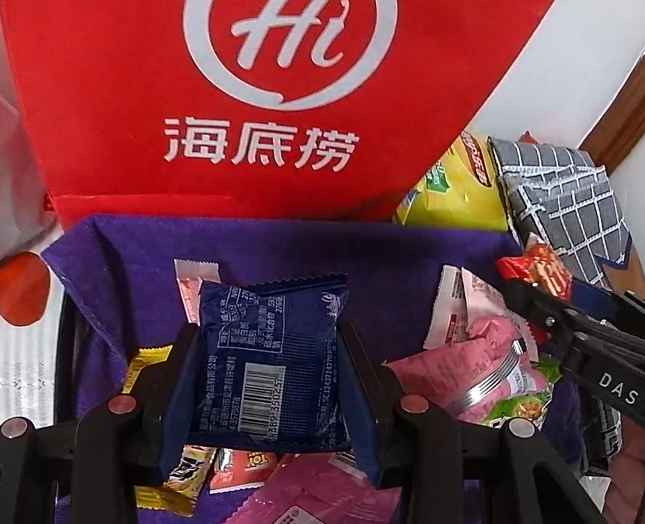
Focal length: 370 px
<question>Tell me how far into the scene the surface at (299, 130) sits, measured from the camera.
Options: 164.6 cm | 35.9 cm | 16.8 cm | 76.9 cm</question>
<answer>16.8 cm</answer>
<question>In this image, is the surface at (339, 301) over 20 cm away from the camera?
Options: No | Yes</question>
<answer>No</answer>
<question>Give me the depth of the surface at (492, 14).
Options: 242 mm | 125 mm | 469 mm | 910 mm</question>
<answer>125 mm</answer>
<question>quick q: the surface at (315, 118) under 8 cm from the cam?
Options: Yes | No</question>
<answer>No</answer>
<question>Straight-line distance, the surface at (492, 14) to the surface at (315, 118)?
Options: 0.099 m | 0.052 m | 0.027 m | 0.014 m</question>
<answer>0.099 m</answer>
